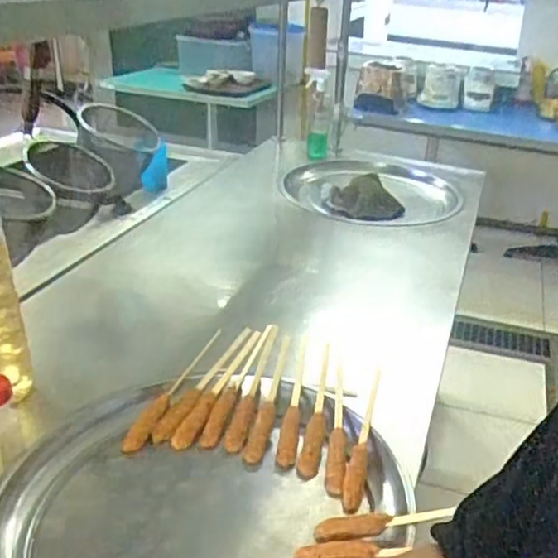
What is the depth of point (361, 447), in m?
0.778
